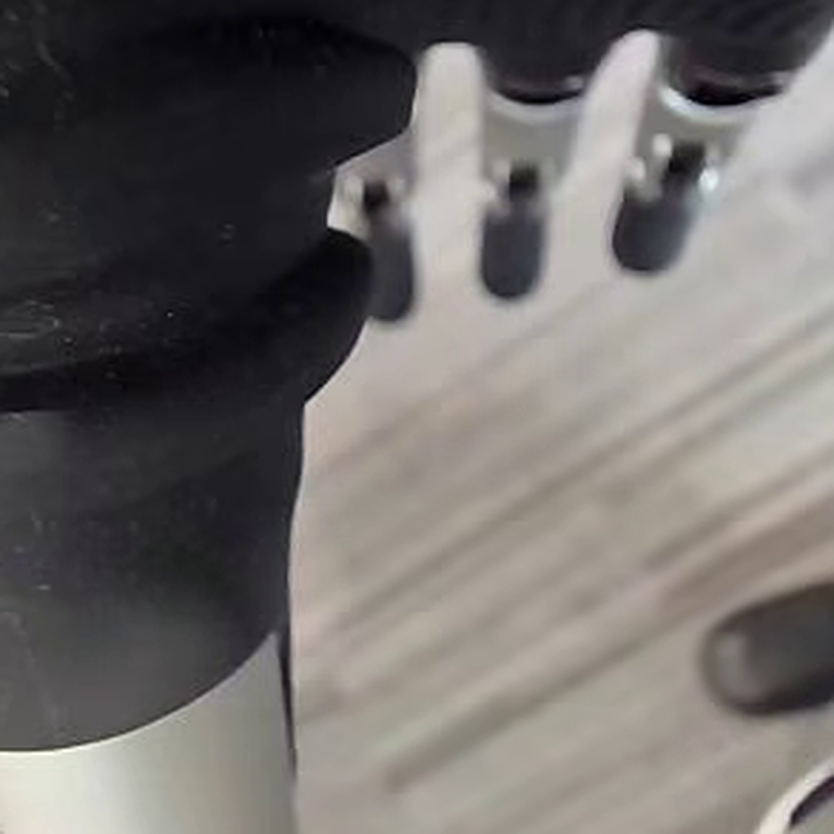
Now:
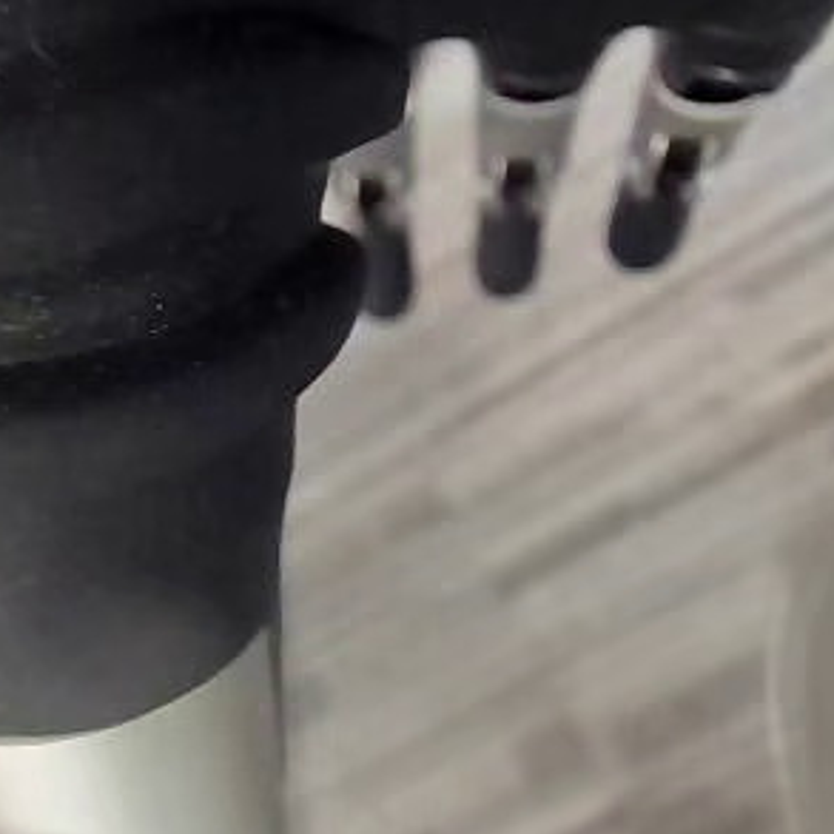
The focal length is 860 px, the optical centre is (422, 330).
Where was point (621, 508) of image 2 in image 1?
[501, 705]
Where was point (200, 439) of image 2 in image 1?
on the gripper
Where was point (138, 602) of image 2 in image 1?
on the gripper
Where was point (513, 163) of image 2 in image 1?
on the gripper
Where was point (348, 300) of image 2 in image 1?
on the gripper
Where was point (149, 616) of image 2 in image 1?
on the gripper
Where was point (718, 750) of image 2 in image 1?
out of view
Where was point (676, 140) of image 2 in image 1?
on the gripper
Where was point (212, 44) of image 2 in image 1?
on the gripper
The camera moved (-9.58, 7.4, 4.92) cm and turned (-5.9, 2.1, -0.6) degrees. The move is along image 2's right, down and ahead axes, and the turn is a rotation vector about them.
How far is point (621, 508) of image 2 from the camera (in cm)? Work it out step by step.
In image 1: (501, 705)
Lens distortion: small
With the camera's turn undone = (501, 705) rotated by (5.9, -2.1, 0.6) degrees = (464, 604)
Shift in x = 464 - 621 = -157 px
Pixels from centre = 464 - 422 = 42 px
Depth = (focal length * move right - pixels from centre * move ahead) / shift = (860 * (-9.58) - 42 * 4.92) / (-157) = (-8238.8 - 206.64) / (-157) = -8445.44 / (-157) = 53.8 cm
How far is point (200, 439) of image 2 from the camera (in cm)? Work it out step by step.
In image 1: it moves with the camera, so can't triangulate
Depth: about 6.1 cm
